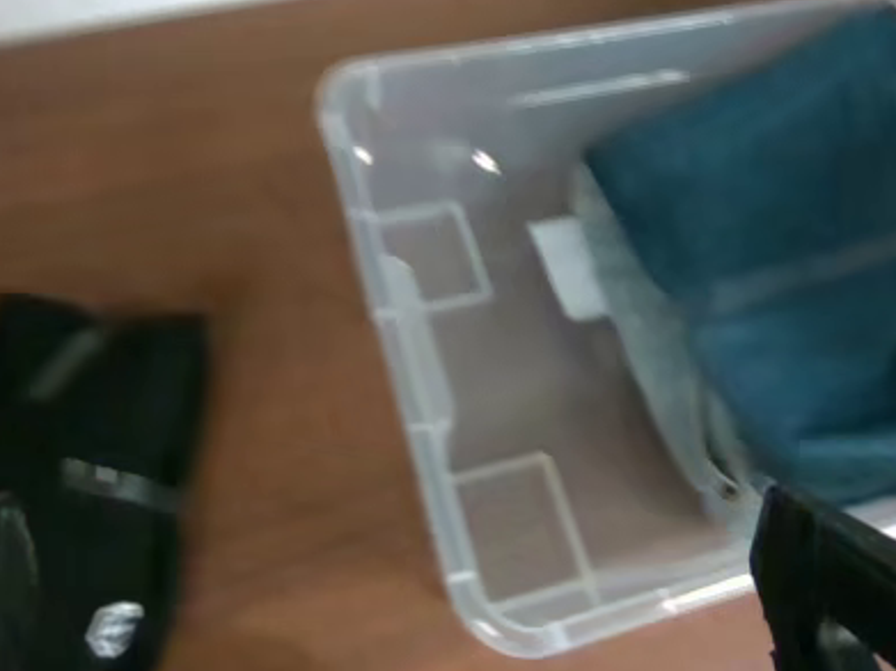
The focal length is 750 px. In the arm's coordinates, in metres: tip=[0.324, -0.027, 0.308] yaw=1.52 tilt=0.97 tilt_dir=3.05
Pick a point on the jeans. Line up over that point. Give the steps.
Jeans: at (892, 280)
Spot straight below the gripper: (354, 644)
Offset right in the picture ≈ 0.262 m
Offset up in the picture ≈ 0.161 m
Picture right, in the arm's axes = (cos(yaw), sin(yaw)) = (cos(1.52), sin(1.52)) = (0.051, 0.999)
Picture up, in the arm's axes = (-sin(yaw), cos(yaw)) = (-0.999, 0.051)
Move = offset right * picture right + offset up * picture up = 0.262 * (0.051, 0.999) + 0.161 * (-0.999, 0.051) = (-0.147, 0.270) m
Target = tip + move = (0.324, -0.027) + (-0.147, 0.270) = (0.177, 0.243) m
Distance to move = sqrt((-0.147)^2 + 0.270^2) = 0.307 m
Already lined up (within 0.02 m)? 0.307 >= 0.02, so no
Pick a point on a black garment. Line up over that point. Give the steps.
Black garment: at (79, 406)
Spot straight below the gripper: (354, 644)
Offset right in the picture ≈ -0.141 m
Offset up in the picture ≈ 0.101 m
Picture right, in the arm's axes = (cos(yaw), sin(yaw)) = (cos(1.52), sin(1.52)) = (0.051, 0.999)
Picture up, in the arm's axes = (-sin(yaw), cos(yaw)) = (-0.999, 0.051)
Move = offset right * picture right + offset up * picture up = -0.141 * (0.051, 0.999) + 0.101 * (-0.999, 0.051) = (-0.108, -0.136) m
Target = tip + move = (0.324, -0.027) + (-0.108, -0.136) = (0.216, -0.163) m
Distance to move = sqrt((-0.108)^2 + (-0.136)^2) = 0.174 m
Already lined up (within 0.02 m)? 0.174 >= 0.02, so no
